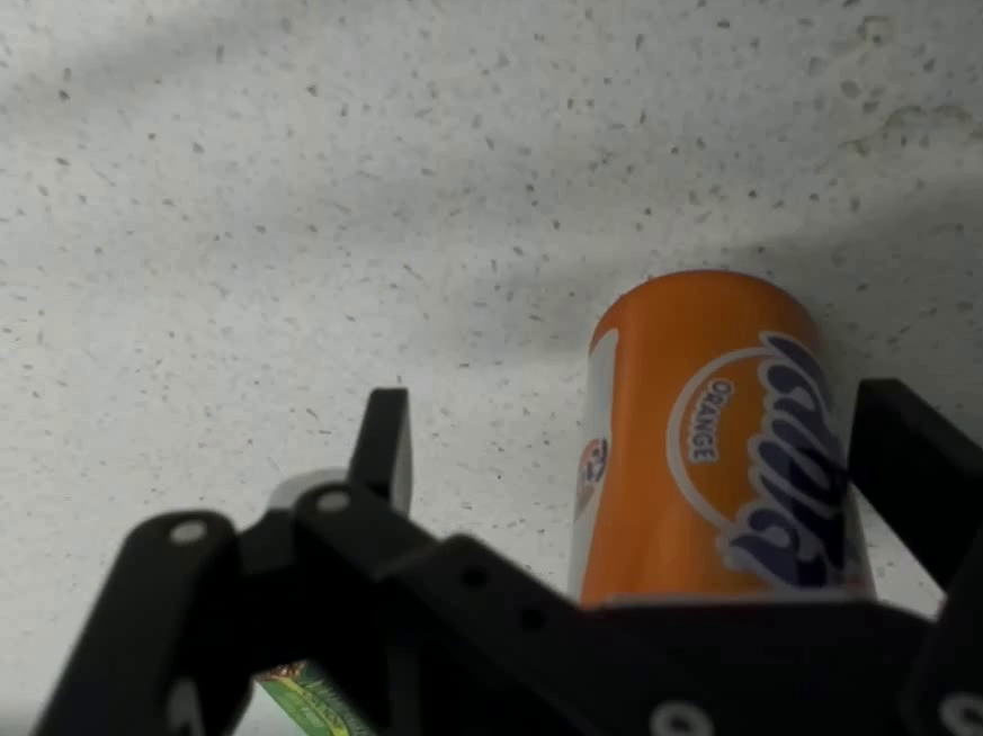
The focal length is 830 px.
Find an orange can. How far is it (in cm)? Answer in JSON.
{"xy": [711, 503], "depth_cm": 14.0}
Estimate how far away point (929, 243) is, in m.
0.170
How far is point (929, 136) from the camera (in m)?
0.156
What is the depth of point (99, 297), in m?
0.226
